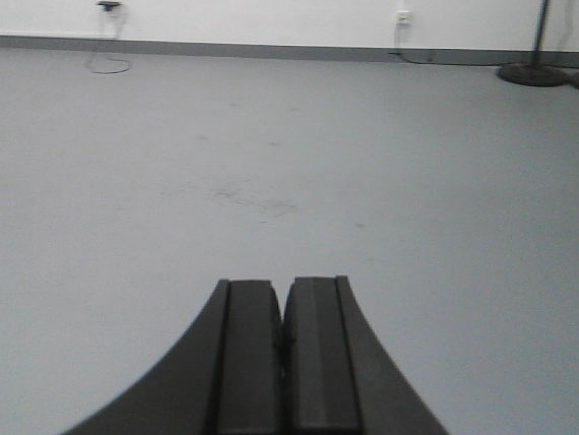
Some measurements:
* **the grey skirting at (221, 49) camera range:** 358 centimeters
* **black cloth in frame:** no
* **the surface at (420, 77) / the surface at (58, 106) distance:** 215 centimeters
